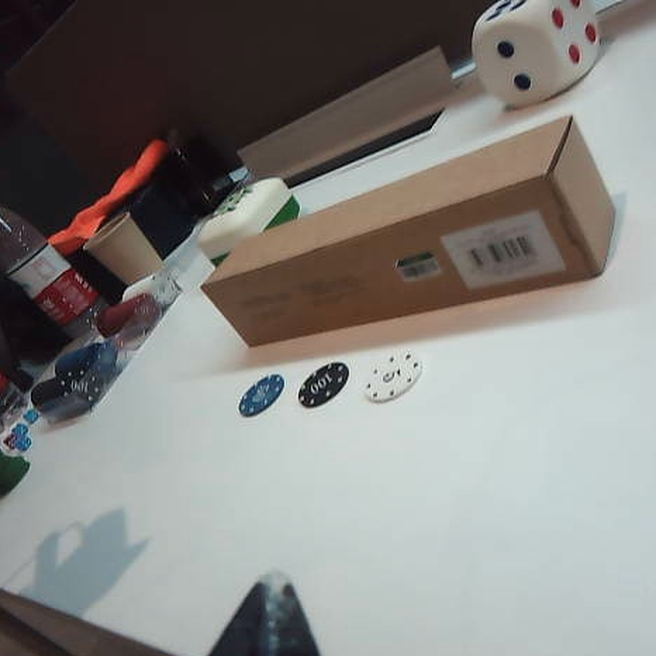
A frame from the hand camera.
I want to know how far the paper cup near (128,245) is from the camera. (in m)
0.831 meters
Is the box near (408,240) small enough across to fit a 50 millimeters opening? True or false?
false
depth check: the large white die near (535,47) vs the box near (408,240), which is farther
the large white die
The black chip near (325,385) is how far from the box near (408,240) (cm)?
10.7 centimeters
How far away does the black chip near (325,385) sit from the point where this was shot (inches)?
16.3 inches
